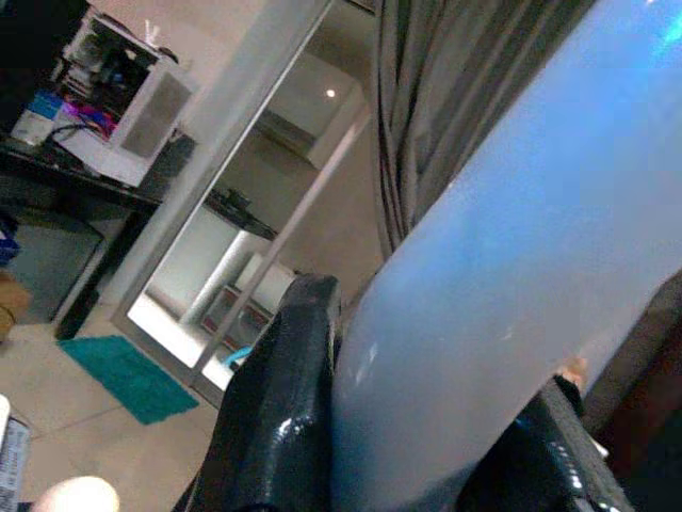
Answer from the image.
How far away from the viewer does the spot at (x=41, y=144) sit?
100.1 cm

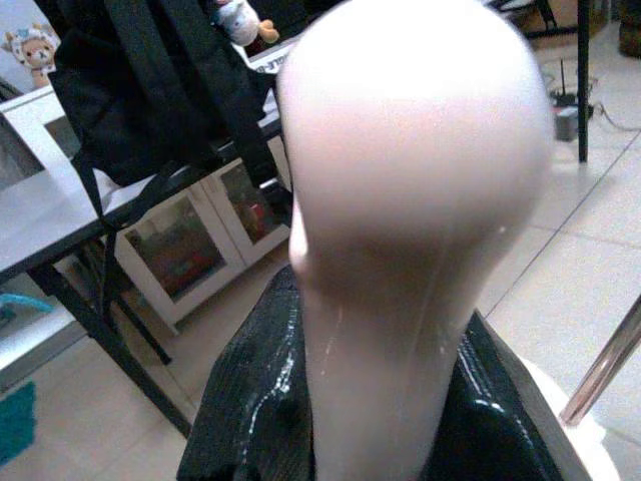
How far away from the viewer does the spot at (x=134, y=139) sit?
54.6 cm

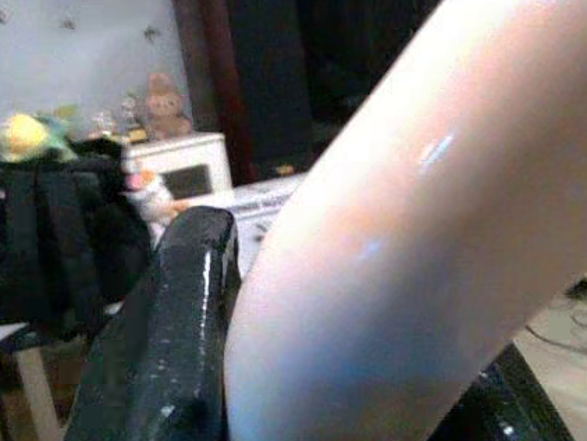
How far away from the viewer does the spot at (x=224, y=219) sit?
9.3 cm

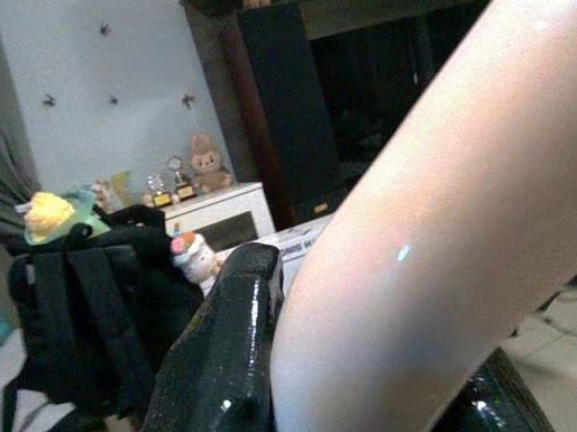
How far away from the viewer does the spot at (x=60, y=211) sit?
59.5 cm

